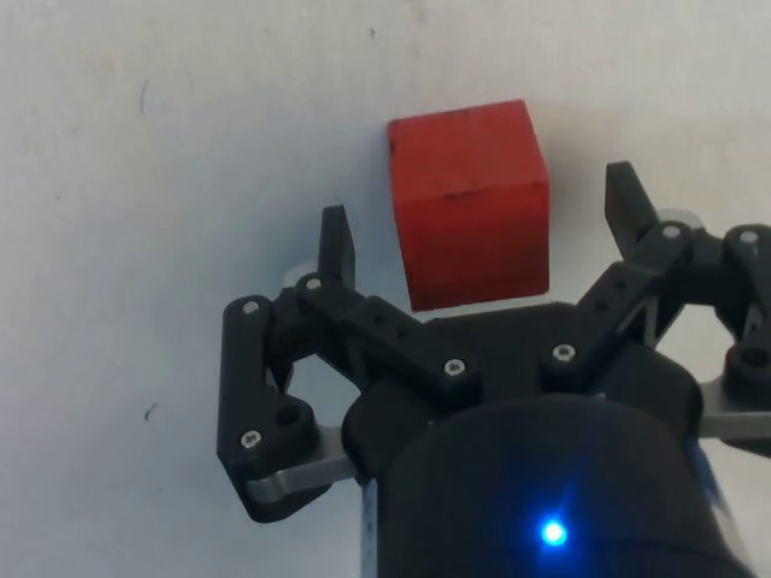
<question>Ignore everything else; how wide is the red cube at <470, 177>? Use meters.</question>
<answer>0.05 m</answer>
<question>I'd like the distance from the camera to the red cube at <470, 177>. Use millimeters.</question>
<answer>230 mm</answer>
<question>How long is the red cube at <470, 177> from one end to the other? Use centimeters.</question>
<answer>7 cm</answer>
